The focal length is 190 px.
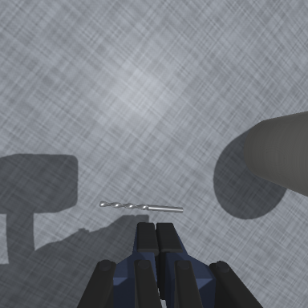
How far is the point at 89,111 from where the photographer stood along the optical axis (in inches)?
4.81

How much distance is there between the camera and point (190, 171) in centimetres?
14.8

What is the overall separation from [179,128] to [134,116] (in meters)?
0.03

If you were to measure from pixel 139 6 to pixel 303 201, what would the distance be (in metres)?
0.20

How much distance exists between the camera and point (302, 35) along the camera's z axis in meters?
0.16

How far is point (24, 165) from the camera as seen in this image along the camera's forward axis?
114 millimetres

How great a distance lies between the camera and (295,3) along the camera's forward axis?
0.16 metres

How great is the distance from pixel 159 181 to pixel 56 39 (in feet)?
0.37

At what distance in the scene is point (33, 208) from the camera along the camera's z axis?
0.12m

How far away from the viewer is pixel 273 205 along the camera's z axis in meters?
0.17

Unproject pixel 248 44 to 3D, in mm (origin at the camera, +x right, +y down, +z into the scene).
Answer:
(69, -81, 151)

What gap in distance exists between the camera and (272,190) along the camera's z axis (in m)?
0.17

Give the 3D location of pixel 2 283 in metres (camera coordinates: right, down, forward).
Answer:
(-0.099, 0.085, 0.117)

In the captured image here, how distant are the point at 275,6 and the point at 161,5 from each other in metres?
0.09

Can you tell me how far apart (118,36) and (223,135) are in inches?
4.00

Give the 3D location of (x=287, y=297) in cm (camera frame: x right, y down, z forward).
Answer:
(12.1, 13.1, 19.1)

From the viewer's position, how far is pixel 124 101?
0.13 meters

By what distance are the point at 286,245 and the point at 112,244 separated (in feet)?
0.50
